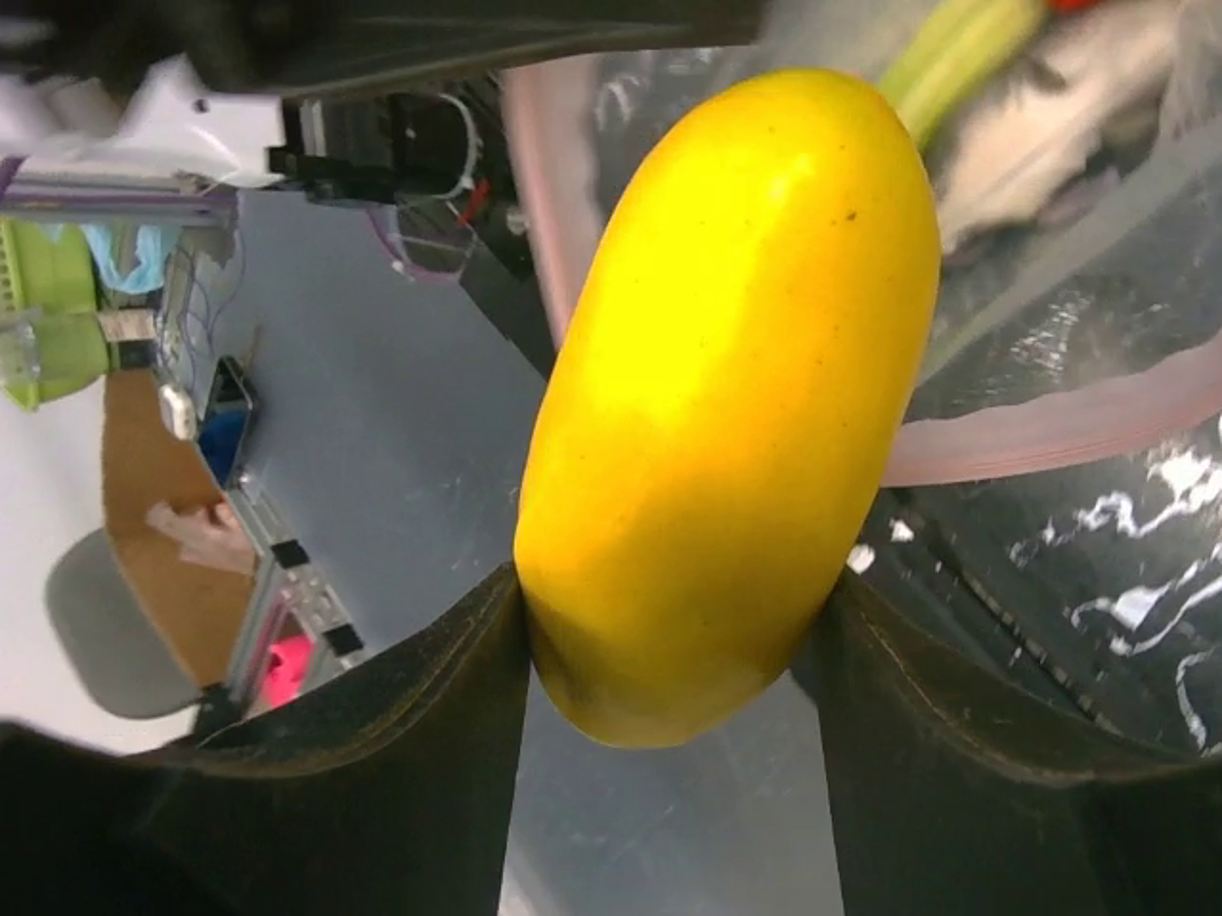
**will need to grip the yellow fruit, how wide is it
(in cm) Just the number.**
4.5

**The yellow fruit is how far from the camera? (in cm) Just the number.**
9.8

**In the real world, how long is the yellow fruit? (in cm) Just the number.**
10.2

